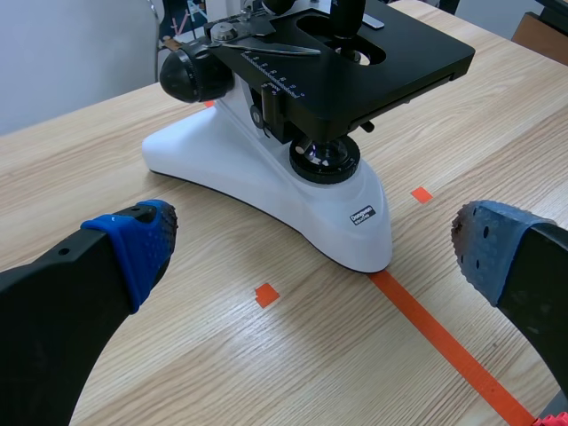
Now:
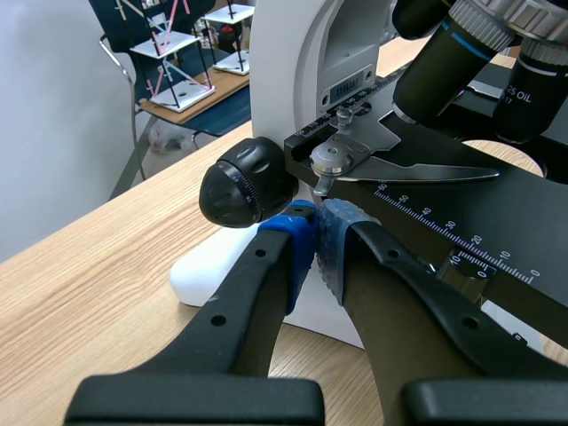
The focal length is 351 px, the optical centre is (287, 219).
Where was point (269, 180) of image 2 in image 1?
[208, 66]
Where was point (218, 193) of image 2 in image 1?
[171, 68]
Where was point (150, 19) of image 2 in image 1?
out of view
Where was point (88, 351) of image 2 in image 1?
[76, 192]
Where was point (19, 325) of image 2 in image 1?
[30, 169]
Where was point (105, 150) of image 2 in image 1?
[127, 82]
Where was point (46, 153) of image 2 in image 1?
[73, 75]
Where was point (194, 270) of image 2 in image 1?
[159, 141]
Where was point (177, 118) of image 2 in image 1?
hidden
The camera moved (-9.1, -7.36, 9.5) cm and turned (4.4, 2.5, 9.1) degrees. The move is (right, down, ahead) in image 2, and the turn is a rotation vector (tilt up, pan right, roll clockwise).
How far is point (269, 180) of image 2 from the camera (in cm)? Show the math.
In image 1: (208, 66)
Lens distortion: small
Without the rotation = (208, 66) rotated by (-4.4, -2.5, -9.1) degrees = (173, 111)
Parallax in x = 173 − 269 = -96 px
Pixels from centre = 173 − 287 = -114 px
Depth = (focal length × move right − pixels from centre × move ahead) ÷ parallax = (351 × (-9.1) − (-114) × 9.5) ÷ (-96) = (-3194.1 − (-1083)) ÷ (-96) = -2111.1 ÷ (-96) = 22.0 cm
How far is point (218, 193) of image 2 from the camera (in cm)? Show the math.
In image 1: (171, 68)
Lens distortion: small
Without the rotation = (171, 68) rotated by (-4.4, -2.5, -9.1) degrees = (137, 118)
Parallax in x = 137 − 218 = -81 px
Pixels from centre = 137 − 287 = -150 px
Depth = (focal length × move right − pixels from centre × move ahead) ÷ parallax = (351 × (-9.1) − (-150) × 9.5) ÷ (-81) = (-3194.1 − (-1425)) ÷ (-81) = -1769.1 ÷ (-81) = 21.8 cm
